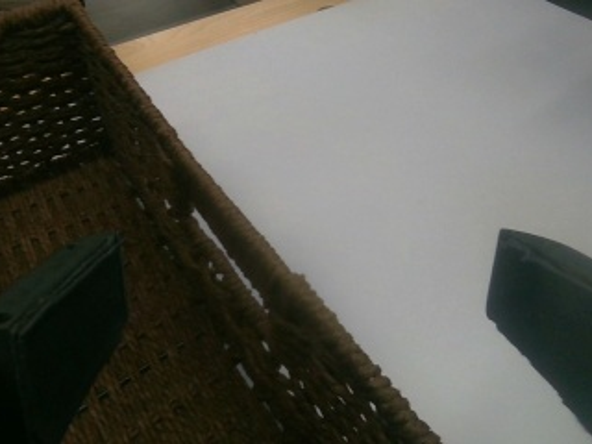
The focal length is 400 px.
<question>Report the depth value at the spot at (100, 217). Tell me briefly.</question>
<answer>The spot at (100, 217) has a depth from the camera of 28.1 cm.</answer>
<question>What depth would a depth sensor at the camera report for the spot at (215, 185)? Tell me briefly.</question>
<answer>The distance from the camera to the spot at (215, 185) is 17.3 cm.</answer>
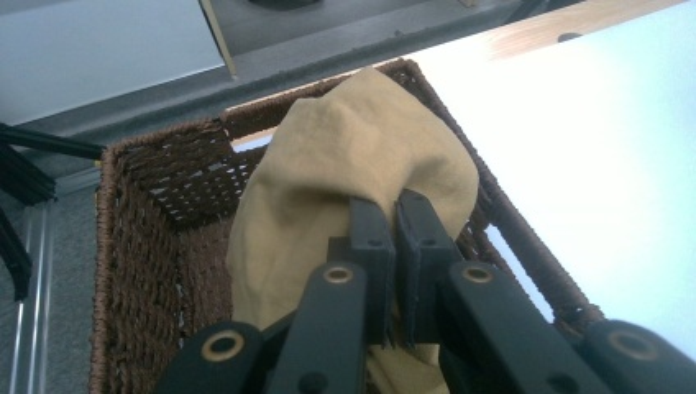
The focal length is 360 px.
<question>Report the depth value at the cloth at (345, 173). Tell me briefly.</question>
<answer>The cloth at (345, 173) has a depth from the camera of 10.2 cm.</answer>
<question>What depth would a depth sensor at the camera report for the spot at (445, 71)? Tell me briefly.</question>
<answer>The distance from the camera to the spot at (445, 71) is 51.3 cm.</answer>
